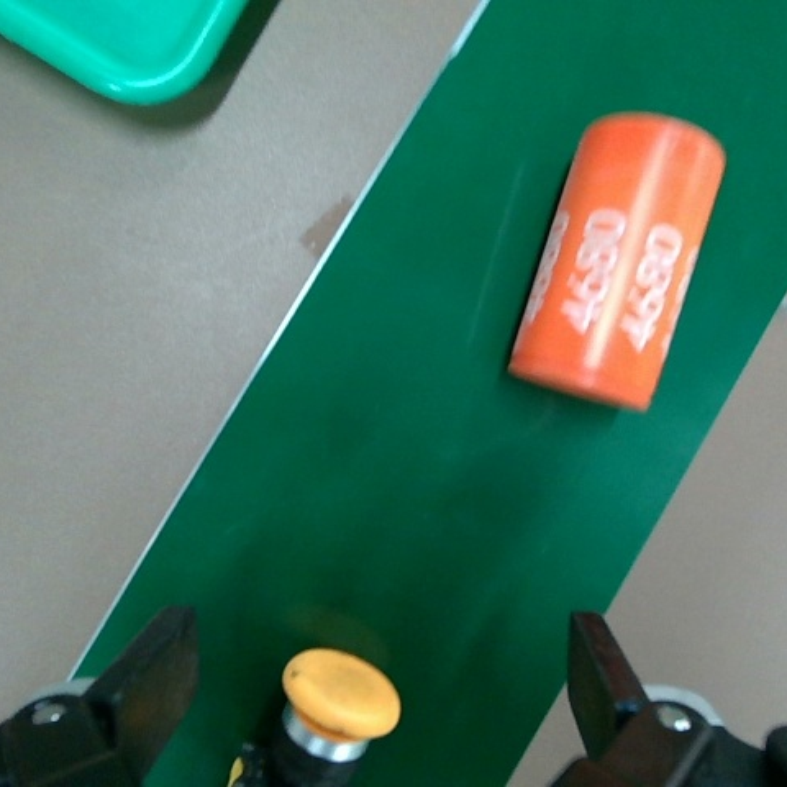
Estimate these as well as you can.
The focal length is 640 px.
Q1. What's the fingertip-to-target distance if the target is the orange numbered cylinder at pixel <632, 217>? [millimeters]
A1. 137 millimeters

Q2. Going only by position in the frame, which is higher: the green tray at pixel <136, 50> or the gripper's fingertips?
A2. The green tray at pixel <136, 50>

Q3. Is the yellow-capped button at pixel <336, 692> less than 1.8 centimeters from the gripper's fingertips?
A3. No

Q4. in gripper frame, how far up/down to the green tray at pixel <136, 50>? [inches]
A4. 7.3 inches up

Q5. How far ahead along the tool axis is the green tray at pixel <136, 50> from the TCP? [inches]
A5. 4.3 inches

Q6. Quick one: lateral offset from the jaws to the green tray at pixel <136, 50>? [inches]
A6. 4.1 inches to the left

